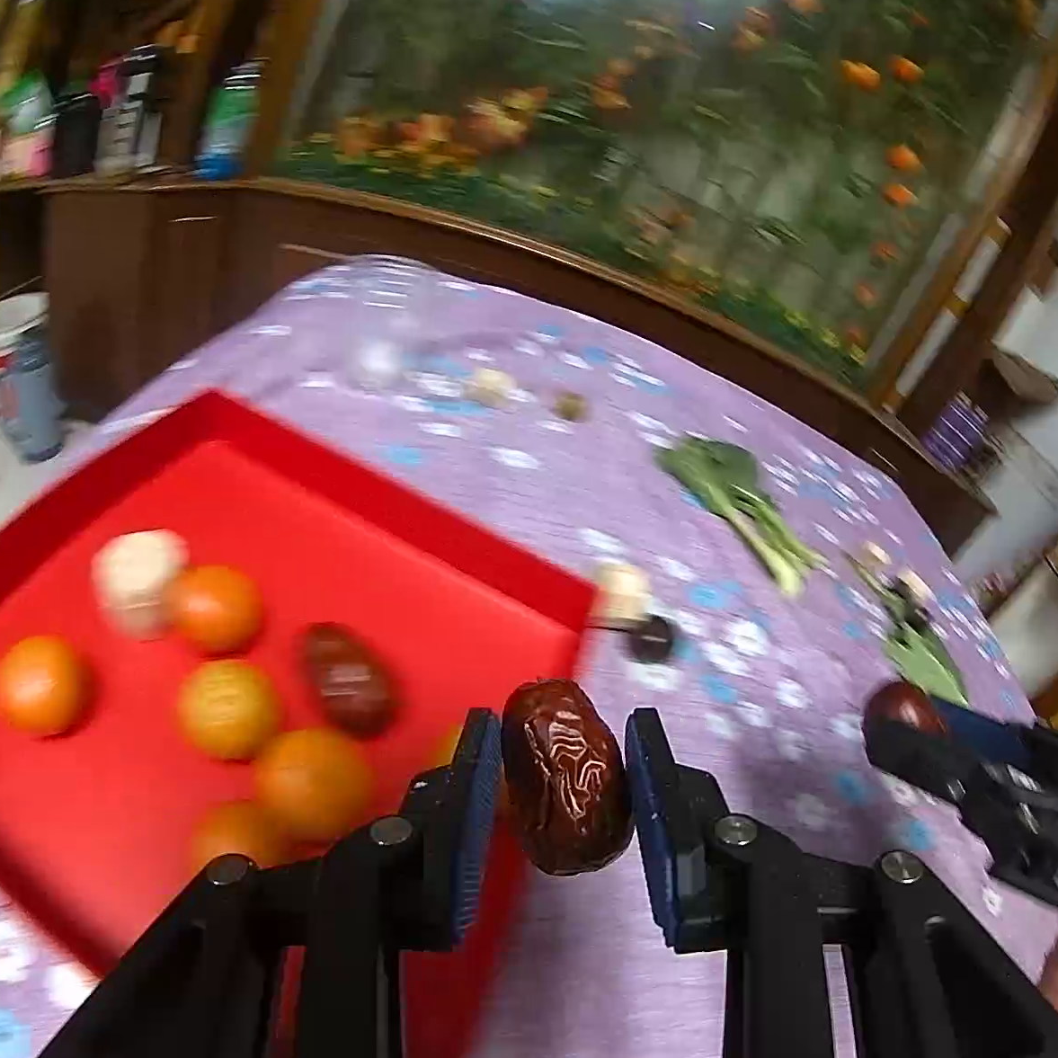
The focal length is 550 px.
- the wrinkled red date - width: 2.4 cm
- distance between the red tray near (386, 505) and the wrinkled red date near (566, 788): 19.1 cm
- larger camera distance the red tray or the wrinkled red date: the red tray
